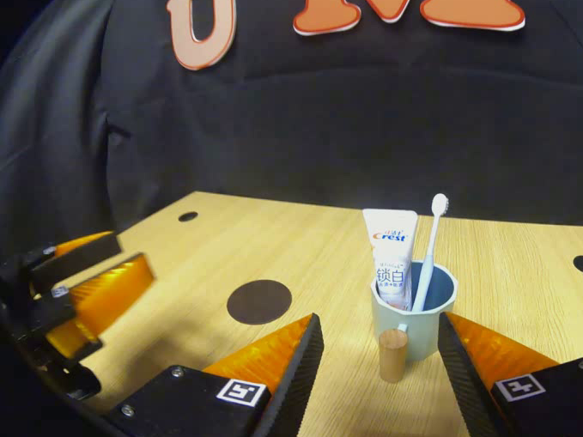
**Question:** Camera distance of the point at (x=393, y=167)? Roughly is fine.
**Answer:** 18 in

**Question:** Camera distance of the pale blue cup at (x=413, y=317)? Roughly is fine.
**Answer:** 7 in

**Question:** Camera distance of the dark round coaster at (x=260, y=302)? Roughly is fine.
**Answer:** 14 in

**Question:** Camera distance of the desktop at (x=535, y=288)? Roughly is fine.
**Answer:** 9 in

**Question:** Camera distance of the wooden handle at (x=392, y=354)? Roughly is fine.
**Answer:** 6 in

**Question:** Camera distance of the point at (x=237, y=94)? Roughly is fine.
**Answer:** 20 in

